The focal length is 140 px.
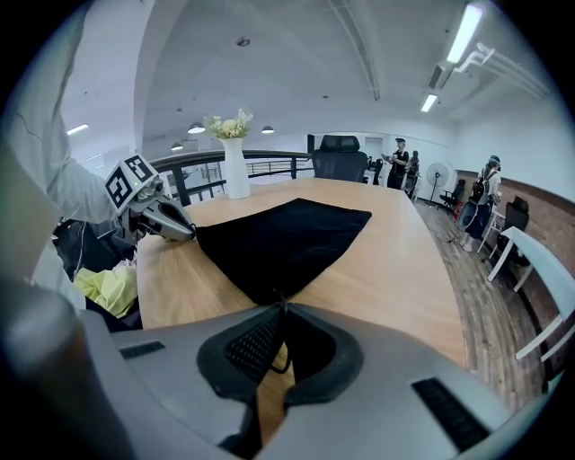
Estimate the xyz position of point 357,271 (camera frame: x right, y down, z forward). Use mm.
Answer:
(91, 48, 163)

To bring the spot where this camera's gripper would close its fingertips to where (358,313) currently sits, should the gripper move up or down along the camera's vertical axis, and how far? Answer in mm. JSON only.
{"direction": "down", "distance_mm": 23}

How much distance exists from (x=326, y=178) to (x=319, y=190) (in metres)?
0.672

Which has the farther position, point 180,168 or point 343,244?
point 180,168

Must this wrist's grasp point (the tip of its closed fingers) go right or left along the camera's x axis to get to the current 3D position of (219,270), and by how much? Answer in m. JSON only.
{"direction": "left", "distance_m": 0.087}

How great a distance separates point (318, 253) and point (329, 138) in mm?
1271

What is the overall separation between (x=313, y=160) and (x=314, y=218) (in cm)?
108.5

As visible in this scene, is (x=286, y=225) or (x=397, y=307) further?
(x=286, y=225)

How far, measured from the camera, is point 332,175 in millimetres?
1136

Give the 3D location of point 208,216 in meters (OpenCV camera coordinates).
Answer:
(-0.234, -0.057, 0.366)

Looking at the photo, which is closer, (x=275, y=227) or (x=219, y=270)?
(x=219, y=270)

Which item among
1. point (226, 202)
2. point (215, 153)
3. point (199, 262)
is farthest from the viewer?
point (215, 153)

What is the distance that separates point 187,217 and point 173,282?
0.514 feet

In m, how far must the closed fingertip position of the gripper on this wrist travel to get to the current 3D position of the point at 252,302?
0.043

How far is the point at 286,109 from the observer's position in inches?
166.05

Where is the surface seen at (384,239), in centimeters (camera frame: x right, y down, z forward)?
(18.6, 0.8, 22.7)

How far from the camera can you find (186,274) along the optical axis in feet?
0.541

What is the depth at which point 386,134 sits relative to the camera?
344.5 centimetres

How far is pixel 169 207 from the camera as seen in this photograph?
227 millimetres

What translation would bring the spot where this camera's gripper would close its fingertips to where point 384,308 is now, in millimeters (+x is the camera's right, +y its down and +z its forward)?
(108, 23, 6)

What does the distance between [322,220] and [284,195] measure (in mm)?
280

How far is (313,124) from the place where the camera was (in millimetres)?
4294

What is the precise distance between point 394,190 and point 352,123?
16.657ft

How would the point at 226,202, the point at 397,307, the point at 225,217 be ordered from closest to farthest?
1. the point at 397,307
2. the point at 225,217
3. the point at 226,202

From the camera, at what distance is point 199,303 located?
127 mm

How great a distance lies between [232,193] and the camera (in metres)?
0.512

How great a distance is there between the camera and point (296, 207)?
1.220ft
